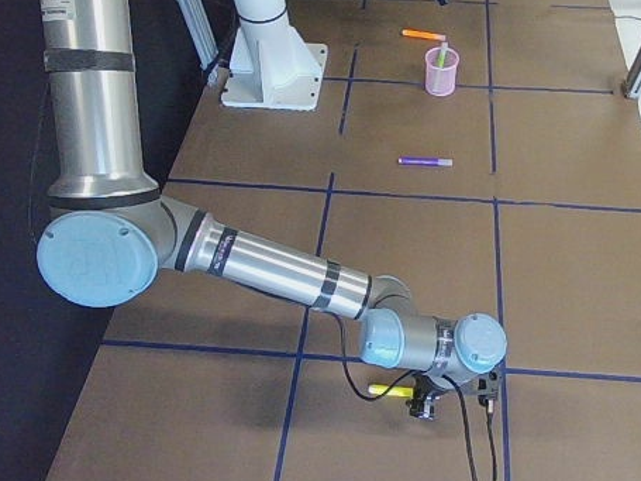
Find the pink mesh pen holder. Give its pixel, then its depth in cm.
(440, 69), 145.5 cm
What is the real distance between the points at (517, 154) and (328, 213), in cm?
50.2
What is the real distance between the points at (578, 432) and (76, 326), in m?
1.048
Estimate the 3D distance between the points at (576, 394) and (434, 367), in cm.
41.9
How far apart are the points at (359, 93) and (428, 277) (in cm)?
59.9
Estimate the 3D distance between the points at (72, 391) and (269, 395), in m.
0.467
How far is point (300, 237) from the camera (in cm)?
118.4
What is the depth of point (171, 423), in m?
0.951
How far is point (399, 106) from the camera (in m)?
1.427
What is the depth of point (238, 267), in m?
0.760
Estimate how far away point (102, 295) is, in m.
0.583
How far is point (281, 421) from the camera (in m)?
0.957
